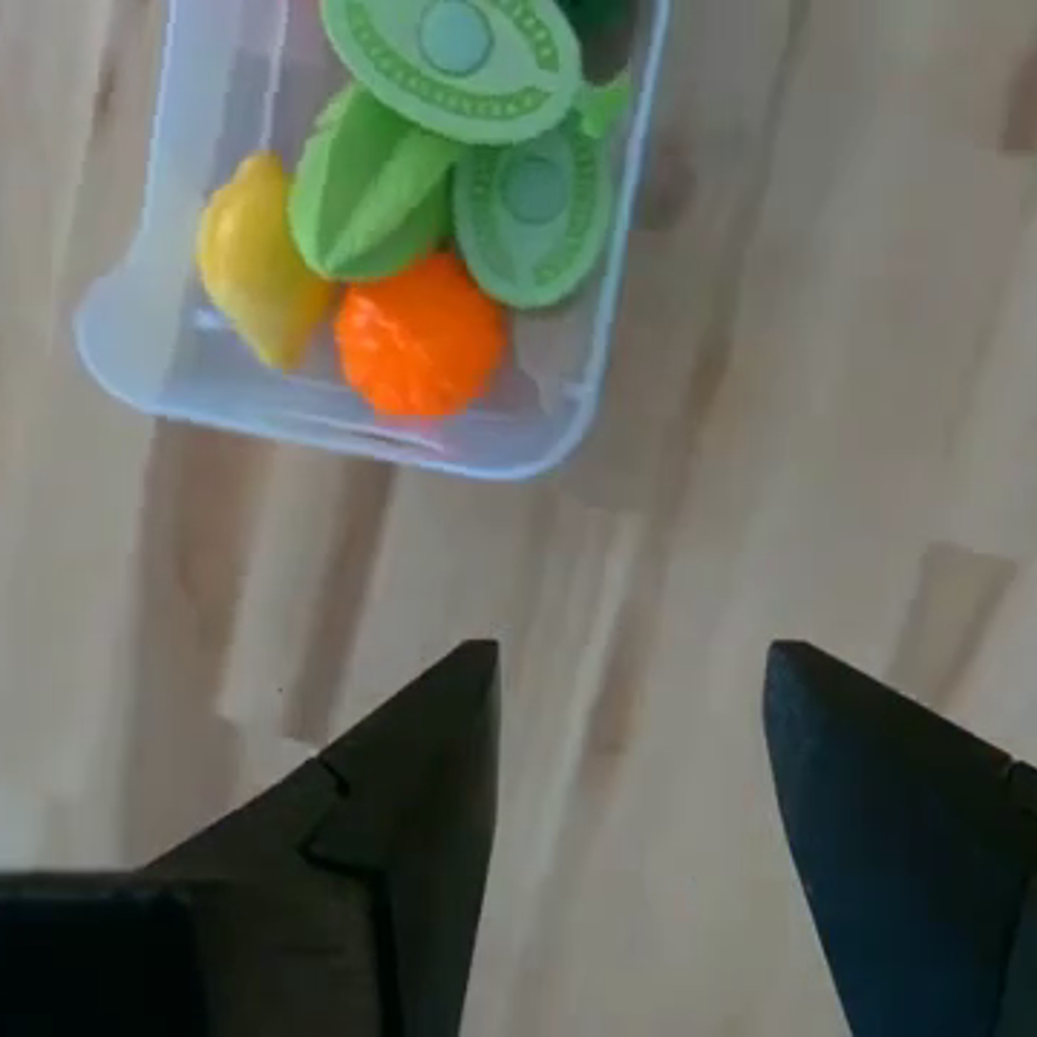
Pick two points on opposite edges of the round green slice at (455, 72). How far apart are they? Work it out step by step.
True span: about 6.1 cm
Edge pixels: (349, 72), (580, 72)
Span in pixels = 580 - 349 = 231 px
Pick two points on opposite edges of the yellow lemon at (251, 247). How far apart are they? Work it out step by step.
True span: about 5.3 cm
Edge pixels: (226, 186), (299, 361)
Span in pixels = sqrt((299 - 226)^2 + (361 - 186)^2) = 190 px
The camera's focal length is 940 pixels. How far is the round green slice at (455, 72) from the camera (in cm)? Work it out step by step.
Depth = focal length * true span / span in pixels = 940 * 6.1 / 231 = 24.8 cm
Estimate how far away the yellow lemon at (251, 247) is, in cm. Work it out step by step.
Depth = focal length * true span / span in pixels = 940 * 5.3 / 190 = 26.2 cm
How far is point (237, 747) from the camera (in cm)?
35.1
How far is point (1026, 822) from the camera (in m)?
0.066
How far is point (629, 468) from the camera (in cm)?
32.1
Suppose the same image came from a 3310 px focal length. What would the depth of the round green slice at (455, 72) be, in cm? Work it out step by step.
Depth = focal length * true span / span in pixels = 3310 * 6.1 / 231 = 87.4 cm
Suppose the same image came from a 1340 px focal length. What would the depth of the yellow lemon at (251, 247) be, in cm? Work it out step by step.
Depth = focal length * true span / span in pixels = 1340 * 5.3 / 190 = 37.4 cm
